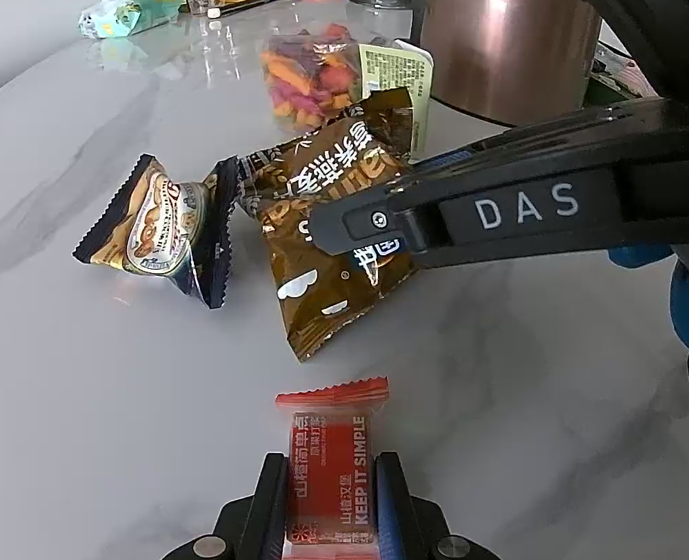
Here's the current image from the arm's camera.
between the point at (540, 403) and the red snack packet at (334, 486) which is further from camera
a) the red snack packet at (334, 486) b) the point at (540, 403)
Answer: b
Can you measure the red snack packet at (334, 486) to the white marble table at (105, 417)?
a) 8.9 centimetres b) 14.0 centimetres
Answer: a
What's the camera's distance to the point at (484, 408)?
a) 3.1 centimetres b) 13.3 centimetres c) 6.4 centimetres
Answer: b
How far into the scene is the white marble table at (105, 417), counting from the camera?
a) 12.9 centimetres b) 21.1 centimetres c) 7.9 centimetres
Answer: a
